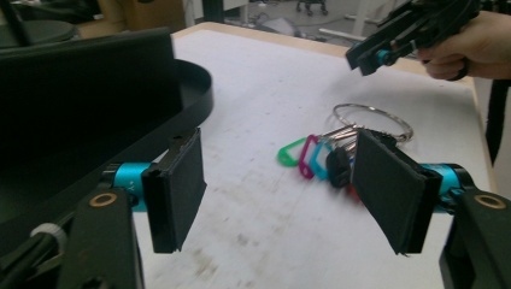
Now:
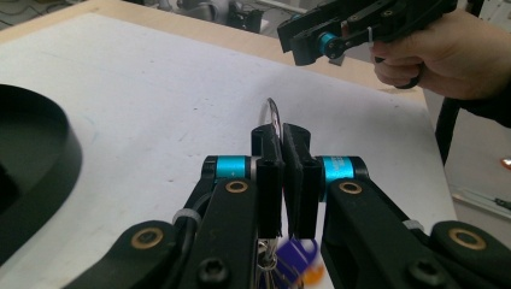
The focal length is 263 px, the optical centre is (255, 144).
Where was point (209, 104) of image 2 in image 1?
[290, 78]
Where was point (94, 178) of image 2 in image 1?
[222, 109]
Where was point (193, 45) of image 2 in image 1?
[277, 46]
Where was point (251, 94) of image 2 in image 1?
[320, 74]
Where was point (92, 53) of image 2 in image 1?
[209, 50]
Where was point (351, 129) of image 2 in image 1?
[399, 97]
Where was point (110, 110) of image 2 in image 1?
[226, 79]
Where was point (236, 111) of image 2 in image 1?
[310, 83]
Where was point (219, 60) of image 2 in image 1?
[296, 55]
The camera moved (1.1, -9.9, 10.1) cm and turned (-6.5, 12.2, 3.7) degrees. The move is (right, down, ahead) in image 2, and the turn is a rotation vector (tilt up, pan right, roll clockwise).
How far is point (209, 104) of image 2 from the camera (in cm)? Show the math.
Match in image 1: (290, 78)
Lens distortion: small
Corrected for the turn = (290, 78) rotated by (6.5, -12.2, -3.7) degrees = (229, 45)
Parallax in y = 45 - 104 = -59 px
Pixels from centre = 45 - 144 = -99 px
Depth = (focal length * move down - pixels from centre * move ahead) / parallax = (263 * (-9.9) - (-99) * 10.1) / (-59) = (-2603.7 - (-999.9)) / (-59) = -1603.8 / (-59) = 27.2 cm
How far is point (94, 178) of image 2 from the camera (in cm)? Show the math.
Match in image 1: (222, 109)
Lens distortion: small
Corrected for the turn = (222, 109) rotated by (6.5, -12.2, -3.7) degrees = (158, 80)
Parallax in y = 80 - 178 = -98 px
Pixels from centre = 80 - 144 = -64 px
Depth = (focal length * move down - pixels from centre * move ahead) / parallax = (263 * (-9.9) - (-64) * 10.1) / (-98) = (-2603.7 - (-646.4)) / (-98) = -1957.3 / (-98) = 20.0 cm
